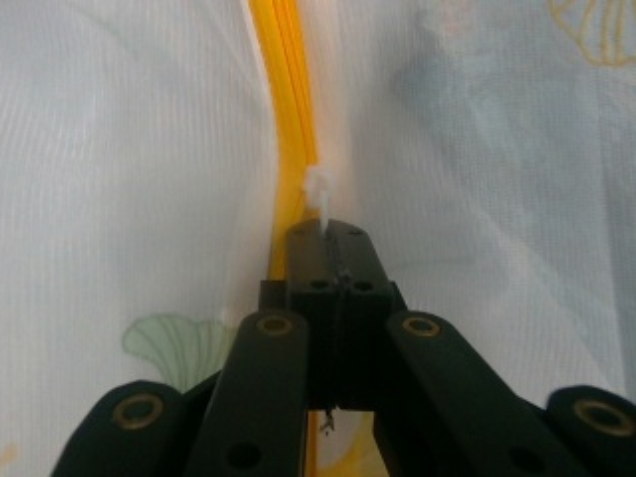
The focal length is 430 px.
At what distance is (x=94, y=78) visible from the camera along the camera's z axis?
120mm

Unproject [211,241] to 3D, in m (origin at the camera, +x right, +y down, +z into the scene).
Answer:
(-0.029, 0.001, 0.116)

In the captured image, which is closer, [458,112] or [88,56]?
[88,56]

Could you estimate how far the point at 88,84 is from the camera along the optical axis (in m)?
0.120

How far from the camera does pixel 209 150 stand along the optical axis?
11.4cm

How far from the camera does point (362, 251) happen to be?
97 mm

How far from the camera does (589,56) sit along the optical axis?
177mm

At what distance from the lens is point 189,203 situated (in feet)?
0.369

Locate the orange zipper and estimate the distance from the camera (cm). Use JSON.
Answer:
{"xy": [287, 80], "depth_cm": 11.9}

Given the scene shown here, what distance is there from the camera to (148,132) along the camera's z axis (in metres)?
0.113

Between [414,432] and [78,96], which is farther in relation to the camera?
[78,96]

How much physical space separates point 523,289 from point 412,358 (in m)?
0.107

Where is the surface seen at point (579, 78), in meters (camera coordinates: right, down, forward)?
(0.099, -0.061, 0.174)

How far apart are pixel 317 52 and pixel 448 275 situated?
85mm

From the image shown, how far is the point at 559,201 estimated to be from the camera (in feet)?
0.532

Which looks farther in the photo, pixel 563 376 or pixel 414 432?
pixel 563 376

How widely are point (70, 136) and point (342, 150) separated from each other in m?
0.082

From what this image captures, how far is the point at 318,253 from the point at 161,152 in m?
0.051
